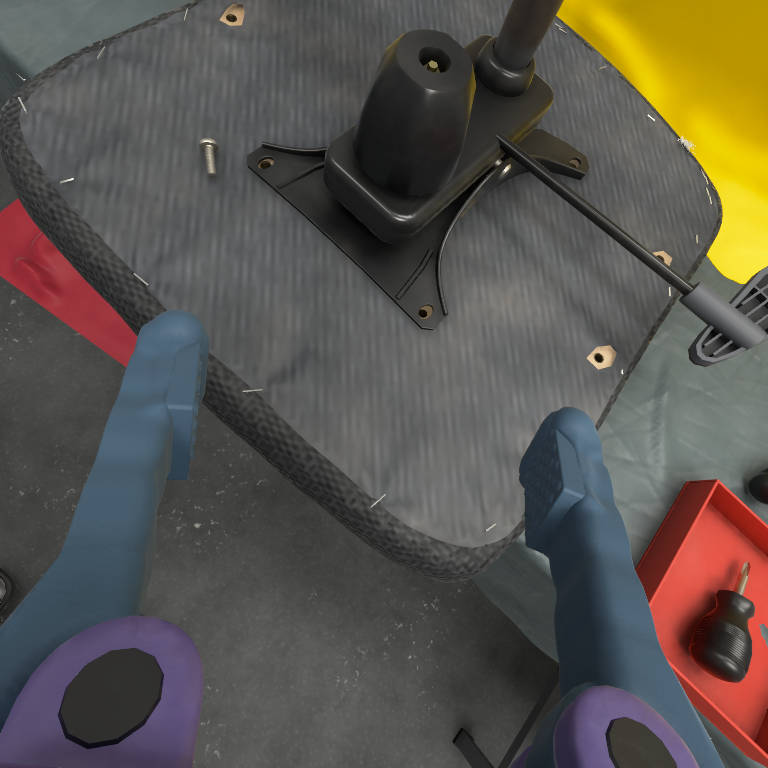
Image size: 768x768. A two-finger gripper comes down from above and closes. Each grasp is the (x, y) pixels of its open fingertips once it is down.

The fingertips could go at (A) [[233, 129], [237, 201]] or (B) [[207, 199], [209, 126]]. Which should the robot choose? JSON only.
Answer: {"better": "B", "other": "misses"}

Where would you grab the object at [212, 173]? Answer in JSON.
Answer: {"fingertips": [[209, 121], [214, 206]]}

